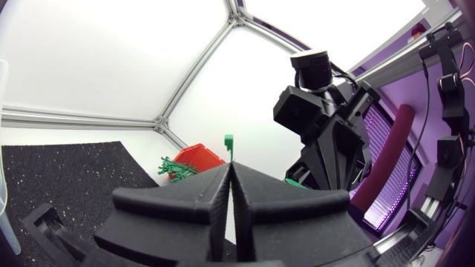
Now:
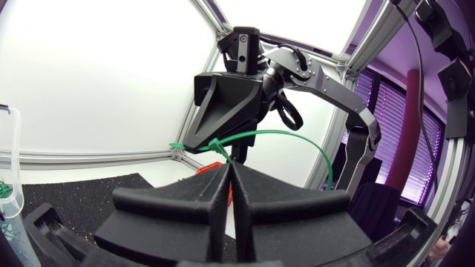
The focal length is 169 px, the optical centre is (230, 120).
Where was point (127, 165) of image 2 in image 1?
[108, 131]
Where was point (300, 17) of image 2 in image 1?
[321, 26]
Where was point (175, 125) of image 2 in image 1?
[165, 97]
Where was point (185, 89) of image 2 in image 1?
[182, 66]
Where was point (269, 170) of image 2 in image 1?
[247, 163]
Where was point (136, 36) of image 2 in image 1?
out of view
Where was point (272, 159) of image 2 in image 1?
[253, 153]
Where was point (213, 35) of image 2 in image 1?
[226, 15]
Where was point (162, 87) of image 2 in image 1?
[162, 56]
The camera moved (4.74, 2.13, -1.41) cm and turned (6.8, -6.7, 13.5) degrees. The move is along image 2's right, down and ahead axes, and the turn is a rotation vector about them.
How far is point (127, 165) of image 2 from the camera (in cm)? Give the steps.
Same point in image 1: (108, 131)
Lens distortion: too large to triangulate
Estimated depth: about 57.2 cm
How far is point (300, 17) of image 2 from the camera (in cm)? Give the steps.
Same point in image 1: (321, 26)
Lens distortion: too large to triangulate
Estimated depth: about 52.9 cm
